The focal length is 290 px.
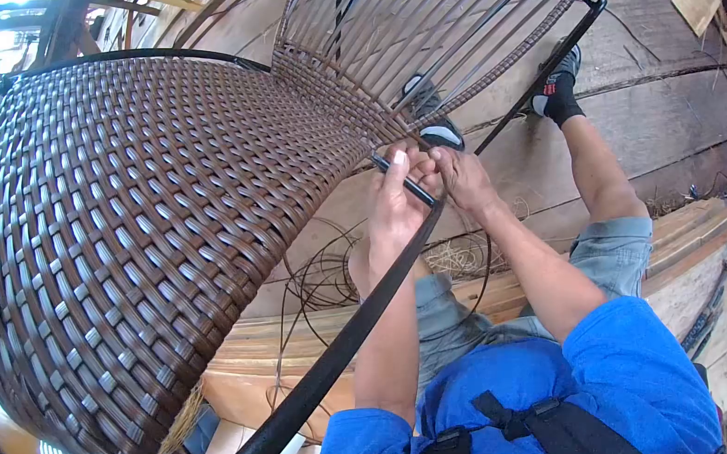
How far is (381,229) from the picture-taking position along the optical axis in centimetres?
32.1

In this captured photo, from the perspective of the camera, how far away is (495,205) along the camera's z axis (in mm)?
360

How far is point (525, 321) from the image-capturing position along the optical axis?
41.1 cm

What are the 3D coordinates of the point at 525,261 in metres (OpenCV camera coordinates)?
(0.200, 0.044, 0.313)

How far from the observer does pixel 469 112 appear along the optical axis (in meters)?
0.68

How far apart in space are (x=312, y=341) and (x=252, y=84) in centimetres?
69.4

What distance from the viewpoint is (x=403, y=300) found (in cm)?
33.7

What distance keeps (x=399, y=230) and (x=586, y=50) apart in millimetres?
769

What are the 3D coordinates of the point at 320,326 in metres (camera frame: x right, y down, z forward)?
(-0.136, 0.309, 0.845)

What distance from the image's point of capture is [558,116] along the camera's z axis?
0.52 m

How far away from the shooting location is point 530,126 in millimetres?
616

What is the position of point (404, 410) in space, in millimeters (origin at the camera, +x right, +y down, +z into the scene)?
(50, 234, 307)

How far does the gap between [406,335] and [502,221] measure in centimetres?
19.2

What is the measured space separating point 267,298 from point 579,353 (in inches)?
44.48

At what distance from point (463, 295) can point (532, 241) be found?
0.38 meters

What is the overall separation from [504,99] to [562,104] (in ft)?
0.55

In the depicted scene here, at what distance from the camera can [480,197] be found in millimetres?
360

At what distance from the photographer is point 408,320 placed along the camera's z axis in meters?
0.34
